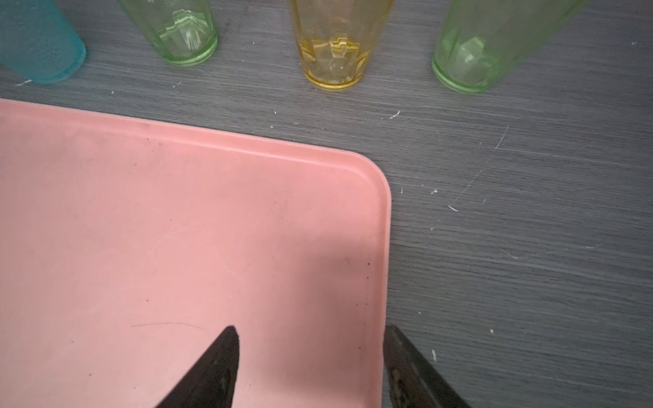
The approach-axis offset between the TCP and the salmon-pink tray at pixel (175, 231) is 8 centimeters.
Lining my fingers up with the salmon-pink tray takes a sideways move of 10 centimeters to the left.
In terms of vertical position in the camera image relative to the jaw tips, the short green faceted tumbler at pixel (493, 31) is further up.
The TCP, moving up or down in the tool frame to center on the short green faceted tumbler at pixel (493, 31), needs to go 12 centimeters up.
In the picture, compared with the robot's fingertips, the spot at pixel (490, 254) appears higher.
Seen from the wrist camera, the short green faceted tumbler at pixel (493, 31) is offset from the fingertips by 13 centimeters to the right.
